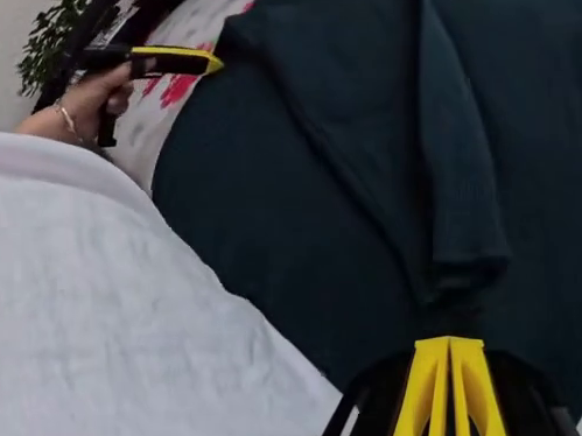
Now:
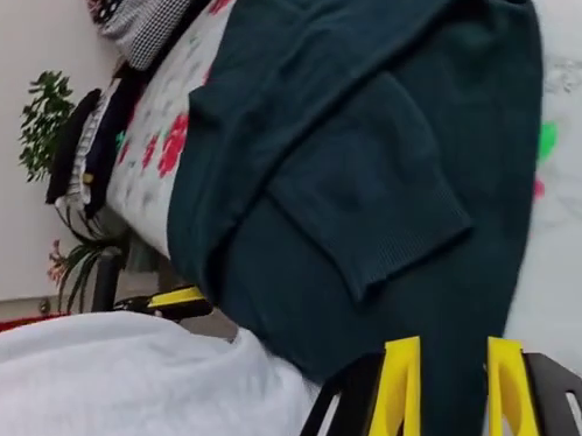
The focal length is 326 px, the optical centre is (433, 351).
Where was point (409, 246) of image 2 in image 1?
[510, 245]
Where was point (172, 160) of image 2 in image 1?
[180, 91]
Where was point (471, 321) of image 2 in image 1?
[571, 348]
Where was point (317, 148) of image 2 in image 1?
[396, 104]
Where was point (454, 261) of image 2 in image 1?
[561, 276]
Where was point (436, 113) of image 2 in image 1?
[555, 109]
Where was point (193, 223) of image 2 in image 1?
[195, 161]
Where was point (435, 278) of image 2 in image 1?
[536, 289]
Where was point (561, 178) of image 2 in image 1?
out of view
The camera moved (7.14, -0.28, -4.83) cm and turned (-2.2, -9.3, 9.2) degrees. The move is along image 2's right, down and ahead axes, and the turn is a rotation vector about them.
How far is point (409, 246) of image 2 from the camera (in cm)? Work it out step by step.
Match in image 1: (510, 245)
Lens distortion: small
Corrected for the turn = (510, 245) rotated by (2.2, 9.3, -9.2) degrees = (549, 209)
Disparity in x = 549 − 409 = 140 px
Pixels from centre = 549 − 433 = 116 px
Depth = (focal length × move right − pixels from centre × move ahead) / disparity = (326 × 7.14 − 116 × (-4.83)) / 140 = (2327.64 − (-560.28)) / 140 = 2887.92 / 140 = 20.6 cm
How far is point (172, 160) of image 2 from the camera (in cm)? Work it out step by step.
Match in image 1: (180, 91)
Lens distortion: too large to triangulate
Depth by eye ≈ 37.2 cm
